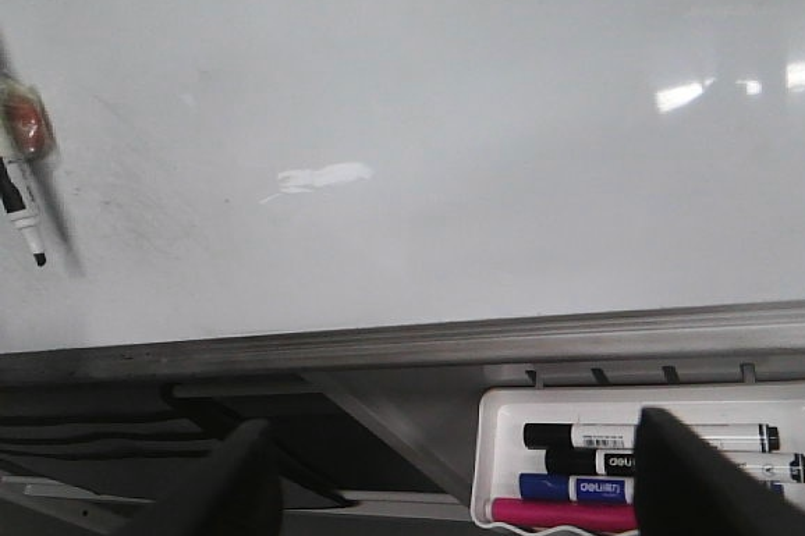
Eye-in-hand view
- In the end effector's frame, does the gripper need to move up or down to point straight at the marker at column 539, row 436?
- For pointing at the marker at column 539, row 436, the required vertical shift in the end effector's frame is down.
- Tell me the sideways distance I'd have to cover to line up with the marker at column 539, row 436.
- Laterally, the marker at column 539, row 436 lies away from the gripper tips by 0.058 meters right.
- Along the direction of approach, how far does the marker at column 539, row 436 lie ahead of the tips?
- The along-axis distance from the fingertips to the marker at column 539, row 436 works out to 0.264 meters.
